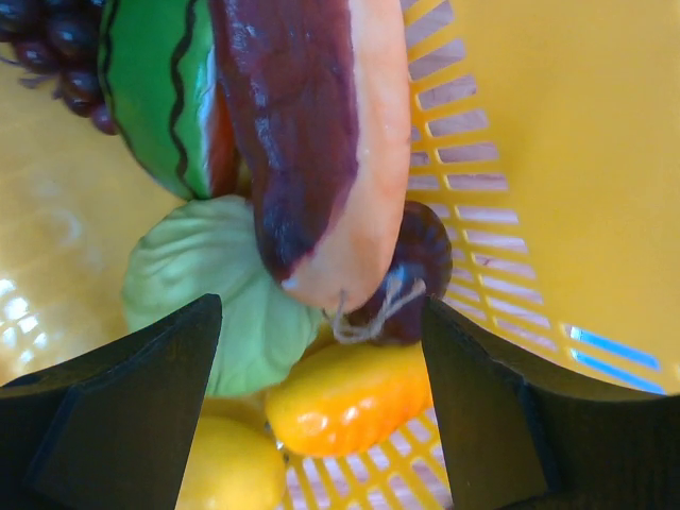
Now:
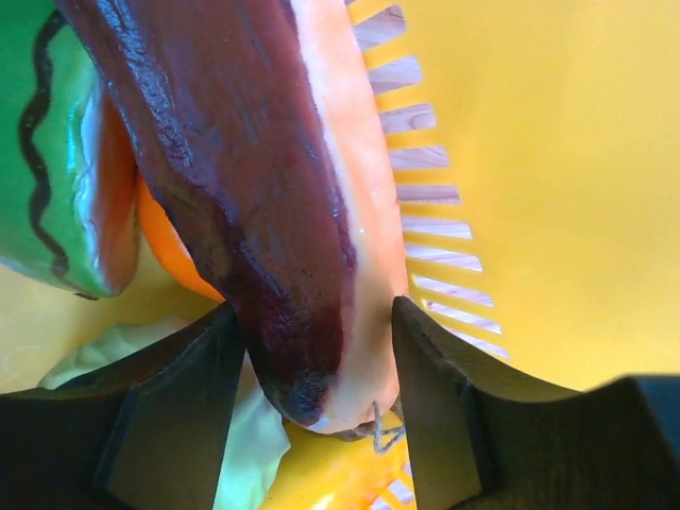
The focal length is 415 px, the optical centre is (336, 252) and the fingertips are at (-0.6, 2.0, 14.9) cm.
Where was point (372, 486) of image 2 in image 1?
[410, 403]
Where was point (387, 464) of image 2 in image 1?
[424, 389]
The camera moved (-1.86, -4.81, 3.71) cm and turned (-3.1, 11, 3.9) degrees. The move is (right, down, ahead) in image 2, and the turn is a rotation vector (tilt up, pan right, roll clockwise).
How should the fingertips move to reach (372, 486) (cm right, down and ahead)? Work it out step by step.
Same point in image 1: (410, 403)
Lens distortion: small
Corrected for the turn = (410, 403) rotated by (3.1, -11, -3.9) degrees = (338, 373)
Parallax in y = 373 − 486 = -113 px
Pixels from centre = 373 − 252 = 121 px
Depth = (focal length × move down − pixels from centre × move ahead) ÷ parallax = (415 × (-4.81) − 121 × 3.71) ÷ (-113) = (-1996.15 − 448.91) ÷ (-113) = -2445.06 ÷ (-113) = 21.6 cm
Right of the camera ≈ 1.9 cm
Down from the camera ≈ 12.3 cm
From the fingertips = (right, down, depth) − fingertips = (1.9, 12.3, 21.6) − (-0.6, 2.0, 14.9) = (2.5, 10.3, 6.7) cm
Would closing now pinch that exact spot? no
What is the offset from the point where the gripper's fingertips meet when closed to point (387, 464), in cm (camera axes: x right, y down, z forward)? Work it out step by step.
Same point in image 1: (424, 389)
Lens distortion: small
Corrected for the turn = (424, 389) rotated by (3.1, -11, -3.9) degrees = (350, 358)
Parallax in y = 358 − 464 = -106 px
Pixels from centre = 358 − 252 = 106 px
Depth = (focal length × move down − pixels from centre × move ahead) ÷ parallax = (415 × (-4.81) − 106 × 3.71) ÷ (-106) = (-1996.15 − 393.26) ÷ (-106) = -2389.41 ÷ (-106) = 22.5 cm
Right of the camera = (x − centre x) × depth ÷ focal length = (387 − 336) × 22.5 ÷ 415 = 2.8 cm
Down from the camera = (y − centre y) × depth ÷ focal length = (464 − 252) × 22.5 ÷ 415 = 11.5 cm
From the fingertips = (right, down, depth) − fingertips = (2.8, 11.5, 22.5) − (-0.6, 2.0, 14.9) = (3.4, 9.5, 7.6) cm
Would closing now pinch that exact spot? no
